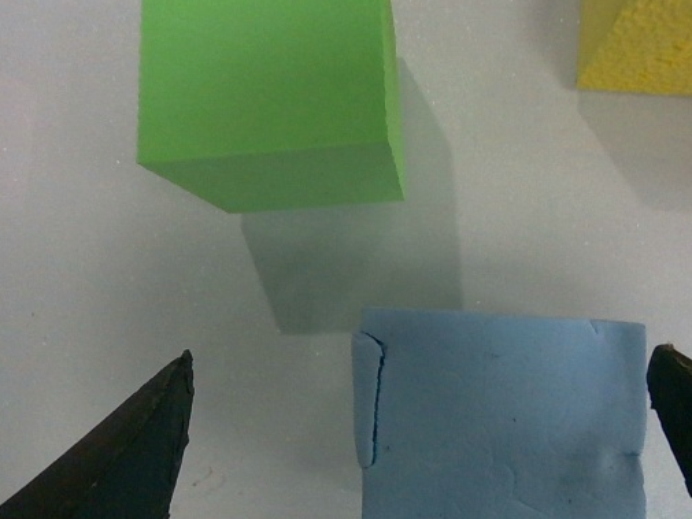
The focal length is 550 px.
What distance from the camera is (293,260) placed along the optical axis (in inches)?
7.65

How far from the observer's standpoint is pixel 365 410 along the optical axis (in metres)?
0.111

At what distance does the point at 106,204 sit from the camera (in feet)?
0.680

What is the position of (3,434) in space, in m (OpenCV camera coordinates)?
(-0.126, 0.064, 0.202)

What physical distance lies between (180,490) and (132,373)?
0.044m

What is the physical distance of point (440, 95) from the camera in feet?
0.634

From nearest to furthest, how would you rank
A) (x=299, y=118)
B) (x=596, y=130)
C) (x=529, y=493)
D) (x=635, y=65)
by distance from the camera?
1. (x=529, y=493)
2. (x=299, y=118)
3. (x=635, y=65)
4. (x=596, y=130)

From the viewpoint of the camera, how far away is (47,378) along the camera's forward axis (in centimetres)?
20.2

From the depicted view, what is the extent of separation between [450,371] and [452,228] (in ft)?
0.283

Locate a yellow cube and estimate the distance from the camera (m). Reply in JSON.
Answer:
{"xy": [688, 3], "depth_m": 0.130}

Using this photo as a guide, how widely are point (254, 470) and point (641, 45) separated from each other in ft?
0.590

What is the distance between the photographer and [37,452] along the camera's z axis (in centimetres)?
19.9

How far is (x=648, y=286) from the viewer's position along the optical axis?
0.176 m

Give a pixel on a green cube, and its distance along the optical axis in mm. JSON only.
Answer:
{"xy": [267, 78], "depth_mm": 134}

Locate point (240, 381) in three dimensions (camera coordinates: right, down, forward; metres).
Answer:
(-0.037, 0.042, 0.192)

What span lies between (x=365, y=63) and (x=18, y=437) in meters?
0.182

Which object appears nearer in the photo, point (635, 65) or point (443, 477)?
point (443, 477)

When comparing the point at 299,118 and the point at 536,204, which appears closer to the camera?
the point at 299,118

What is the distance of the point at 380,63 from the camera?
0.129 m
